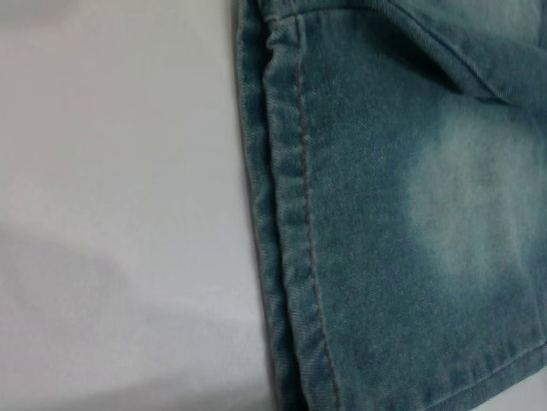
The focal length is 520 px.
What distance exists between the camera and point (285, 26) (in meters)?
0.173

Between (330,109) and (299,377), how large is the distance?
0.096 m

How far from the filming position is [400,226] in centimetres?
22.4

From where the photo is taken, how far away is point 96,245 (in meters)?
0.136

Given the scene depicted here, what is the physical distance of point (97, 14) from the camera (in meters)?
0.140

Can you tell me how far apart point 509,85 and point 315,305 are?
165 mm

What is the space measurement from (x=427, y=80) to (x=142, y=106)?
147mm

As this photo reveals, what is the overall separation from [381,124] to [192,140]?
9.1cm

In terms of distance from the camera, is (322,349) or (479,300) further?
(479,300)

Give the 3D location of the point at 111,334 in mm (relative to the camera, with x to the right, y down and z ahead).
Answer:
(-41, 33, 138)

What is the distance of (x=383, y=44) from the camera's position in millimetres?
220

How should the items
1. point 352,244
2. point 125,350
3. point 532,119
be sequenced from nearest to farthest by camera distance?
1. point 125,350
2. point 352,244
3. point 532,119

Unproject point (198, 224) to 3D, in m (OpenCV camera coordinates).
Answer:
(-0.021, 0.005, 0.158)

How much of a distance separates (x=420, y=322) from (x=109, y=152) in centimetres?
15.6

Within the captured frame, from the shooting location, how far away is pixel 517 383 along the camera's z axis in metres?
0.308

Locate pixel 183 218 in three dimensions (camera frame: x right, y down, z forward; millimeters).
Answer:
(-25, 3, 154)

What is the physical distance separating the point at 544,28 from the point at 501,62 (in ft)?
0.423

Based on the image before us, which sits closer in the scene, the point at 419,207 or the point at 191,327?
the point at 191,327

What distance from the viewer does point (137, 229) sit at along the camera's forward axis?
14.4cm

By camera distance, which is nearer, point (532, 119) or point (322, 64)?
point (322, 64)

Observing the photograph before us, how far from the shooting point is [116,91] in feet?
0.467

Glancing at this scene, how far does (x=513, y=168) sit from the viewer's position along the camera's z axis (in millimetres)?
303

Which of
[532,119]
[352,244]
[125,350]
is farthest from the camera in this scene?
[532,119]
